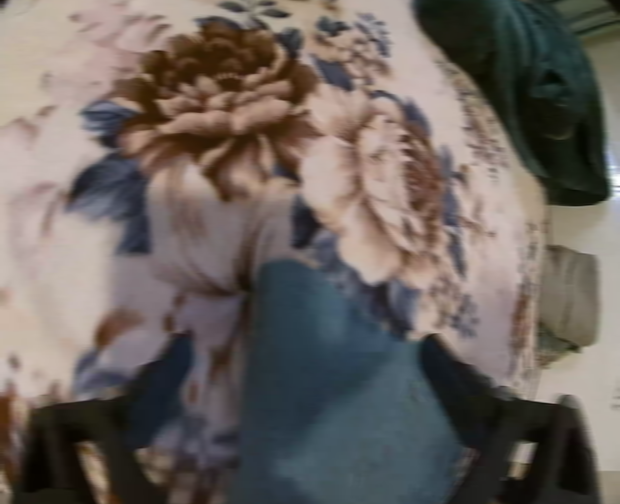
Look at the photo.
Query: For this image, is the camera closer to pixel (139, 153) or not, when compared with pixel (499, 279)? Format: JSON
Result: {"result": true}
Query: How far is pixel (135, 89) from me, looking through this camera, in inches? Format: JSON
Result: {"result_in": 4.7}
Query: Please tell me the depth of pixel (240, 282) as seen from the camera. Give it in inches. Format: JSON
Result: {"result_in": 6.0}
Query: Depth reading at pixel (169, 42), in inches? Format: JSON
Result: {"result_in": 5.1}
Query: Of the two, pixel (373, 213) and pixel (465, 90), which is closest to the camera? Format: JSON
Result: {"result": "pixel (373, 213)"}
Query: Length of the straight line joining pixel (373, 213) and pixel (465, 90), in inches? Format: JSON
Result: {"result_in": 14.4}
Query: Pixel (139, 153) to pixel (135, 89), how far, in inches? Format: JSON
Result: {"result_in": 1.9}
